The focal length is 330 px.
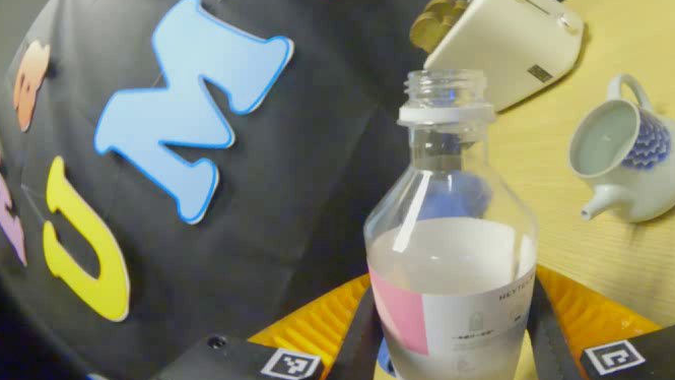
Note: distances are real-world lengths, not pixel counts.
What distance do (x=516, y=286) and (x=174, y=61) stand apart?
67.2 cm

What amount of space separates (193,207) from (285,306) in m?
0.25

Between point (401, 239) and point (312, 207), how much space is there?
0.47m

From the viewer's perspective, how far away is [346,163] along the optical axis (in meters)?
0.56

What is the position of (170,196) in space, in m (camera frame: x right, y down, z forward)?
(-0.320, 0.029, 0.554)

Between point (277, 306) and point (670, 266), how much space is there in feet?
1.89

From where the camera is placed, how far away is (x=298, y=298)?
56.7cm

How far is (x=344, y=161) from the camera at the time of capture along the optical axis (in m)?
0.56

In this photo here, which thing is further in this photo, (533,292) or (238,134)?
(238,134)

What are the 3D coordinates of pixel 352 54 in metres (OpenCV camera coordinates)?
(0.017, -0.281, 0.554)

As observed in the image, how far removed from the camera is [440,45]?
16.69 inches

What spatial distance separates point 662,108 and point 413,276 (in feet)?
0.82

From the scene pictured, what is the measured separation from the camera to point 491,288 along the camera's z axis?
0.09 m

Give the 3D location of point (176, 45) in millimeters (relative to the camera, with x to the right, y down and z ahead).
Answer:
(-355, -293, 543)

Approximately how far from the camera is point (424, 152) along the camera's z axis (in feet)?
0.33

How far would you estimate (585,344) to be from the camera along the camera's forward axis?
0.07 meters

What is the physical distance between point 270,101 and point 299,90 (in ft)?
0.19

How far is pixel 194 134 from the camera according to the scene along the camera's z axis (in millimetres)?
547

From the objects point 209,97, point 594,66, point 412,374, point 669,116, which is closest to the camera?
point 412,374

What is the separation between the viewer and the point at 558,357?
0.07m

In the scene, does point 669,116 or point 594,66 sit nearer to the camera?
point 669,116

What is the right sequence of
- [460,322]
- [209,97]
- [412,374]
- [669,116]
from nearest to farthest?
[460,322]
[412,374]
[669,116]
[209,97]
